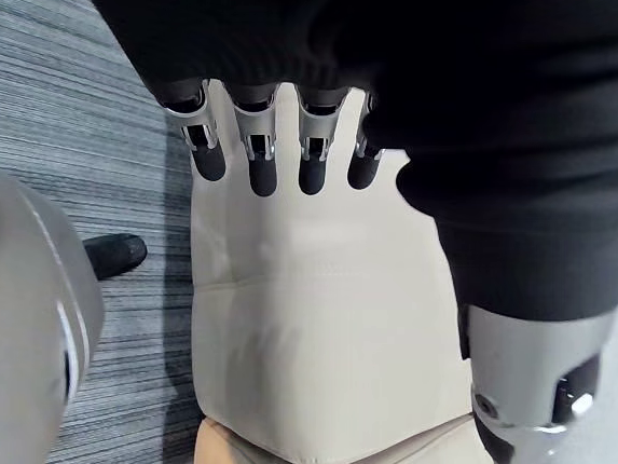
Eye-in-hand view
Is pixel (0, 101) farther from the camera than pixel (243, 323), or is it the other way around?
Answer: Pixel (0, 101)
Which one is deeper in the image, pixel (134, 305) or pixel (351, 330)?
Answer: Pixel (134, 305)
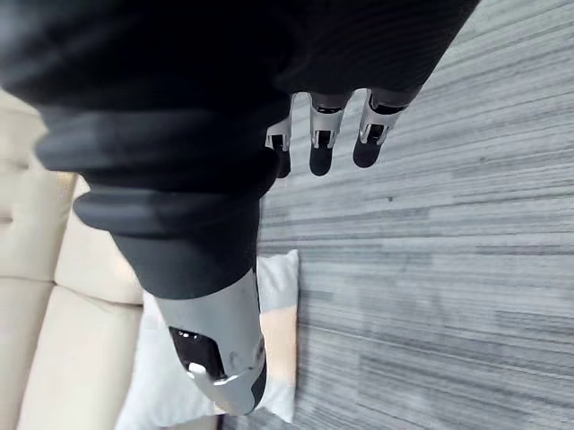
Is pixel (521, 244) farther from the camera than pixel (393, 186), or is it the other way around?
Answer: Pixel (393, 186)
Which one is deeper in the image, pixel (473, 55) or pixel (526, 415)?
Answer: Pixel (473, 55)
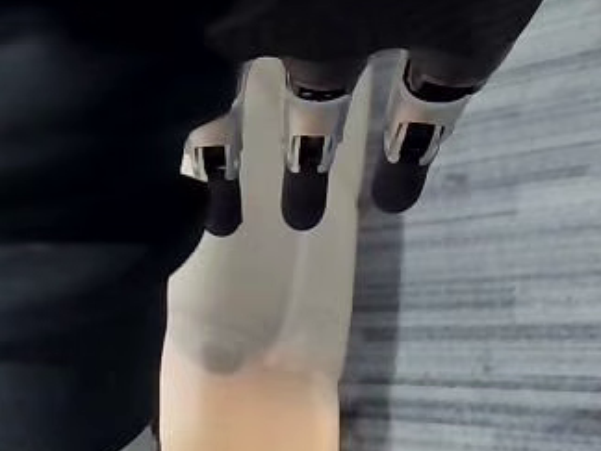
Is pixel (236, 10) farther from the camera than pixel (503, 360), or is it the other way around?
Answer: Pixel (503, 360)
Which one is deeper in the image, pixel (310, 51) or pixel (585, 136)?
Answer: Pixel (585, 136)
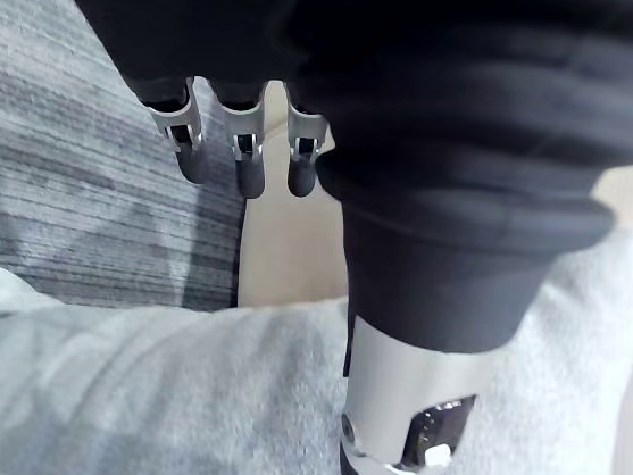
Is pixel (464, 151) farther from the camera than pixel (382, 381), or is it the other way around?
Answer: Pixel (382, 381)
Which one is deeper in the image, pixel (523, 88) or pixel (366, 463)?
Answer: Pixel (366, 463)
